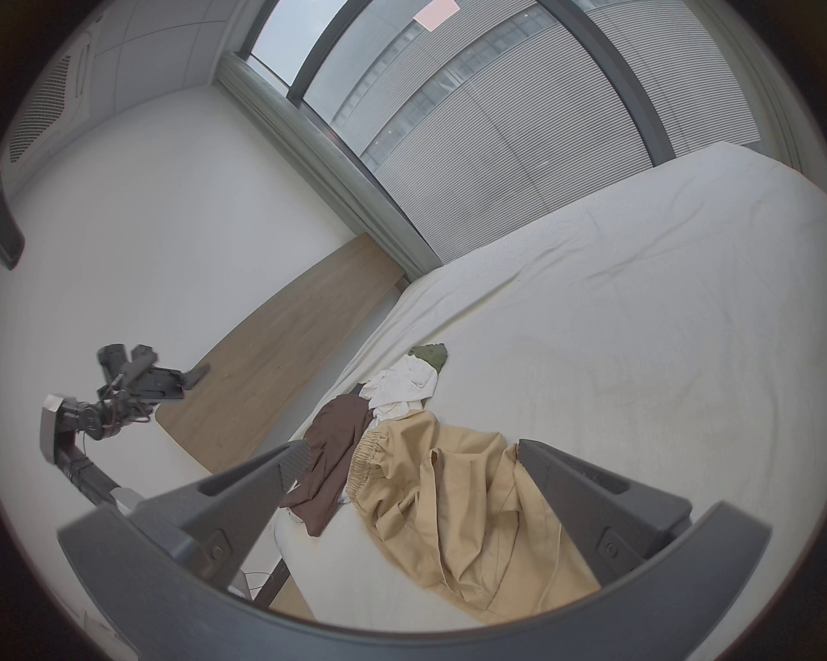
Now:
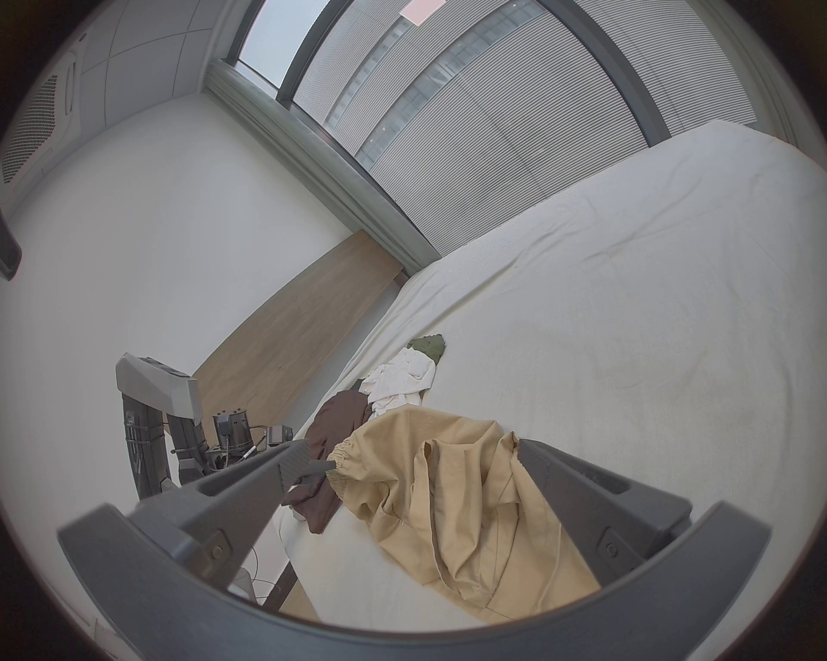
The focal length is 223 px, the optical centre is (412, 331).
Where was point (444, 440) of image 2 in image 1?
[448, 449]
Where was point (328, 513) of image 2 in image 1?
[327, 516]
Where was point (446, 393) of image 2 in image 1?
[448, 402]
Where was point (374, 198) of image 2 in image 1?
[380, 202]
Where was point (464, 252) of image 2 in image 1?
[466, 262]
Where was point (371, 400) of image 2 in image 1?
[372, 406]
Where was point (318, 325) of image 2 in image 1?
[318, 327]
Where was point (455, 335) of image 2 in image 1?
[457, 345]
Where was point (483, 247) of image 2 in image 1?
[486, 258]
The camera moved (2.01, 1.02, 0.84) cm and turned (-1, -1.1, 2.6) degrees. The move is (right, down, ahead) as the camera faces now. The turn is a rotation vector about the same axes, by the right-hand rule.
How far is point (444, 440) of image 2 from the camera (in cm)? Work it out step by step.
Same point in image 1: (448, 449)
Lens distortion: too large to triangulate
Depth ≈ 28.4 cm
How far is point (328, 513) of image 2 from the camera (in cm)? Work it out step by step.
Same point in image 1: (327, 516)
Lens distortion: too large to triangulate
Depth ≈ 35.0 cm
